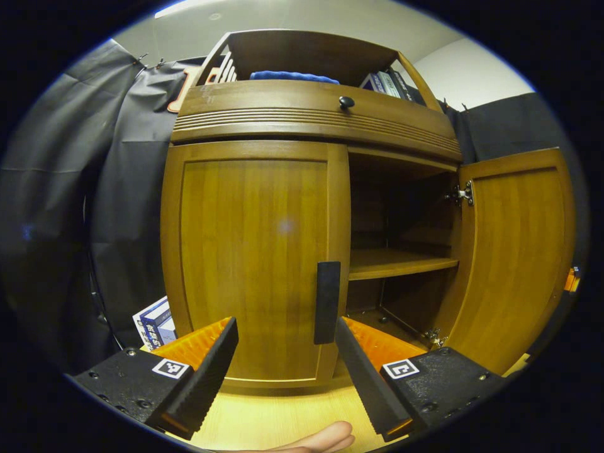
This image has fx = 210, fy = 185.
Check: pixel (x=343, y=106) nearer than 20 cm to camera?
no
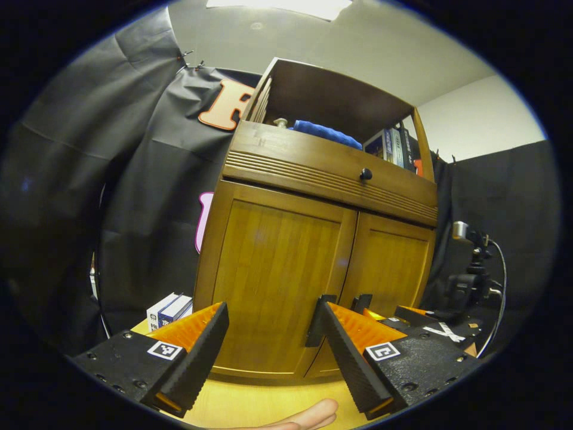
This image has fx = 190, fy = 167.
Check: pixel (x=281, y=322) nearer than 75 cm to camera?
yes
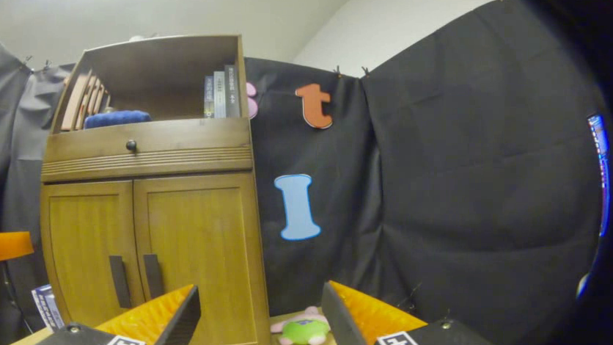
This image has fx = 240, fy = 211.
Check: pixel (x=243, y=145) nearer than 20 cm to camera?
no
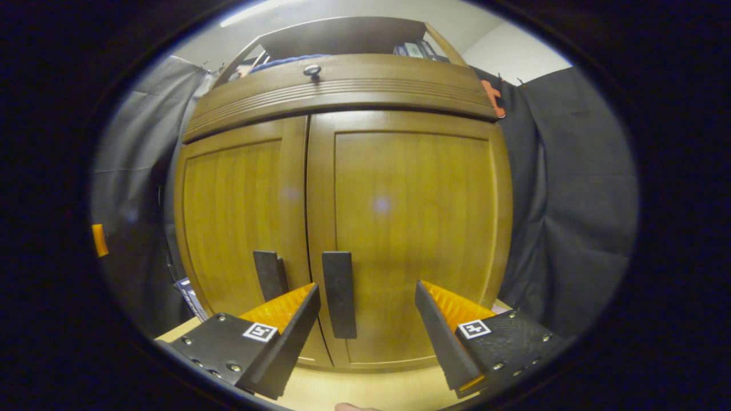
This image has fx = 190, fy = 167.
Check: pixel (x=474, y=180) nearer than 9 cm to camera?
no
